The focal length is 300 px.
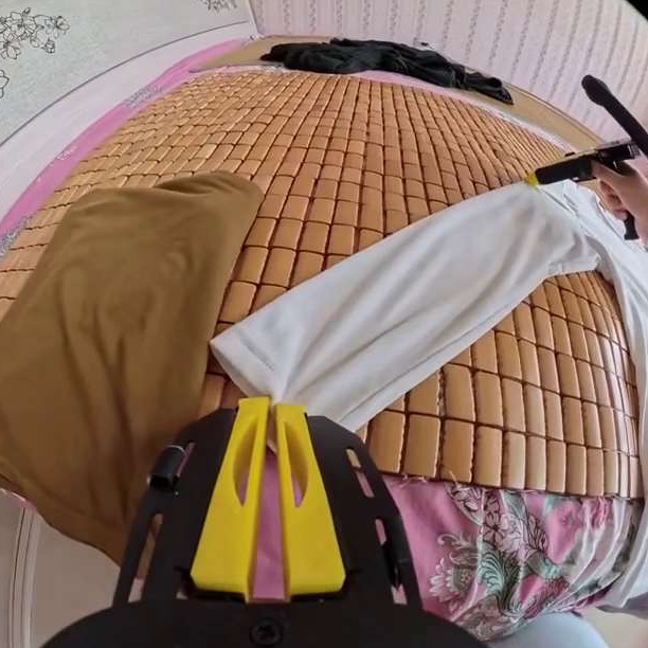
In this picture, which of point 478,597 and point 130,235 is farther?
point 130,235

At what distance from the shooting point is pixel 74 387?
160 millimetres

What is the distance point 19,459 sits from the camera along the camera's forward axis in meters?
0.12

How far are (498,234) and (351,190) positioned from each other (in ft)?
0.52

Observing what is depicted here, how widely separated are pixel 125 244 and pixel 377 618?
11.36 inches

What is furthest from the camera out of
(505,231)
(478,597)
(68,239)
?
(505,231)

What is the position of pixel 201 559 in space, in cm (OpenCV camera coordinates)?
(-2.7, 5.2, 4.8)

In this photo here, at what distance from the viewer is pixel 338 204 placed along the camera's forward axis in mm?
293

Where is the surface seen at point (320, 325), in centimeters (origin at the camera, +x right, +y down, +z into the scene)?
(-0.2, 0.1, 20.4)

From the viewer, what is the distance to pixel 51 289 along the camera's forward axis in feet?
0.64

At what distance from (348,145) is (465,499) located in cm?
41.2

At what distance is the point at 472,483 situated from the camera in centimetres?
16.4

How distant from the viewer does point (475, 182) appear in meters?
0.36

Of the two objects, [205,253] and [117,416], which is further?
[205,253]

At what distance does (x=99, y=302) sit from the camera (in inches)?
7.59

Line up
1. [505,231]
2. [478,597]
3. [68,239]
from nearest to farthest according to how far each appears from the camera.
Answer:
[478,597], [68,239], [505,231]

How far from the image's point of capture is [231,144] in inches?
14.46

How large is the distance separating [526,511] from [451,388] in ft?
0.36

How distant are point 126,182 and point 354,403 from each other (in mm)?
387

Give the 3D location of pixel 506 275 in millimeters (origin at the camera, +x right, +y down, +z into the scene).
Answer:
(168, -52, 254)

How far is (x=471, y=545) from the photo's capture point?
0.480ft

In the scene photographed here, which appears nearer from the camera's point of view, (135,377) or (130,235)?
(135,377)

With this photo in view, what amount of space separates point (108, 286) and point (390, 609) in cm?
26.1
